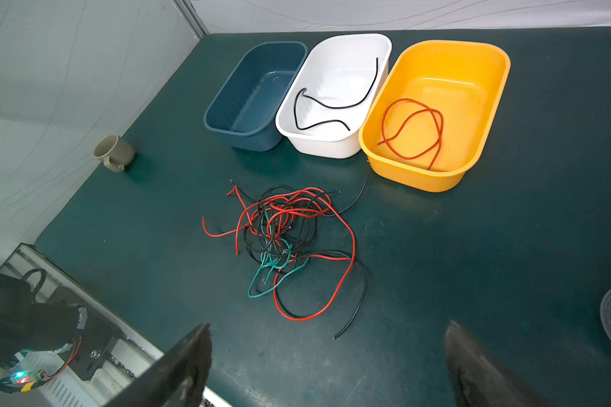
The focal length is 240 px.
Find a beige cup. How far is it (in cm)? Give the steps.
Position in the image: (112, 152)
Endpoints: (104, 165), (124, 141)
Span in the image = sqrt((124 - 104)^2 + (165 - 141)^2) = 31 px
Physical span ≈ 6.7 cm
Distance from the camera = focal length * physical span / span in the image = 240 * 6.7 / 31 = 51.9 cm
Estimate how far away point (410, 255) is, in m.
0.323
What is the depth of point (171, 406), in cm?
7.7
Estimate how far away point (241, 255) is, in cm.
39.0
